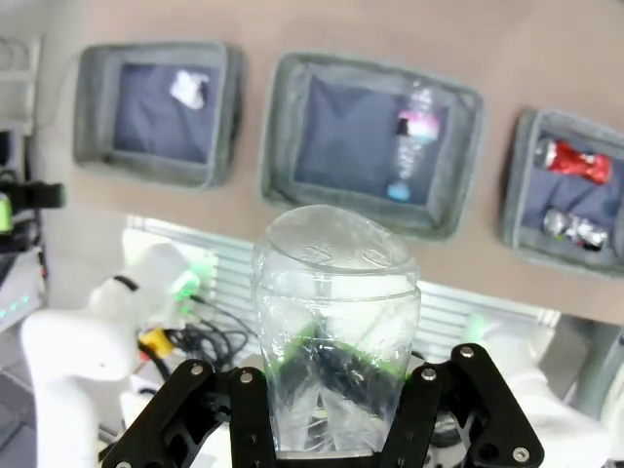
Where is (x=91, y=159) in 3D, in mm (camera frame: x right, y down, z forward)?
(-401, -157, 558)

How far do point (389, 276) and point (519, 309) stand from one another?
743 millimetres

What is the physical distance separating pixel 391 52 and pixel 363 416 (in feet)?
1.636

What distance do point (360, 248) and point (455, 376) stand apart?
0.060 metres

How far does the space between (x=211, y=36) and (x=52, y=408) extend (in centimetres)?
64.5

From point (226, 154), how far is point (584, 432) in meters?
0.731

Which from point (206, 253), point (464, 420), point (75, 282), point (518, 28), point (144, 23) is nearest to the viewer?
point (464, 420)

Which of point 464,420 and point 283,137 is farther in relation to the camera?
point 283,137

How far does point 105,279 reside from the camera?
1840mm

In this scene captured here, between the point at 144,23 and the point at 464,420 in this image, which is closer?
the point at 464,420

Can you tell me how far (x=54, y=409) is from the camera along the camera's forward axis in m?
0.413

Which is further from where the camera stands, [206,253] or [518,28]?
[206,253]

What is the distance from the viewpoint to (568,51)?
39.8 centimetres

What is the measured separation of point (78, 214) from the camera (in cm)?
173.3

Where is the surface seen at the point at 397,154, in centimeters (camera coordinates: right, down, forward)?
(12.1, -12.5, 47.2)

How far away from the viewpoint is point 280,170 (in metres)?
0.533

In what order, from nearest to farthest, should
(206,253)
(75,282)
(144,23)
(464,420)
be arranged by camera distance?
(464,420), (144,23), (206,253), (75,282)

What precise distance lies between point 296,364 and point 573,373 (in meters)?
2.158

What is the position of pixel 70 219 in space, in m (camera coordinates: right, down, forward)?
(-1.394, -0.145, 1.757)

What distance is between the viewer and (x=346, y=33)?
462 mm

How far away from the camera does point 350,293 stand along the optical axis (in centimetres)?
12.0

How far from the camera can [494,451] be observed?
77mm

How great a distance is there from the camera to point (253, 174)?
55.8 cm
